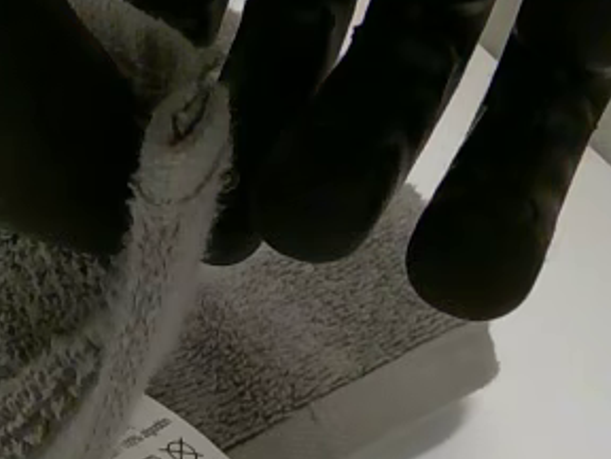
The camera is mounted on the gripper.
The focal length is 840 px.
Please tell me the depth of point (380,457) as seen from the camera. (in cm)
About 36.6 cm.

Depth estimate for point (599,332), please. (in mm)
About 482 mm.

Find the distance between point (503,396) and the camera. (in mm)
Approximately 417 mm.

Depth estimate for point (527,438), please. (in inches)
16.0 in from the camera.

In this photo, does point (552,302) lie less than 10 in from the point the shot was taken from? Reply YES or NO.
NO

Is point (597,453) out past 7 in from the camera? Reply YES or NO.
YES

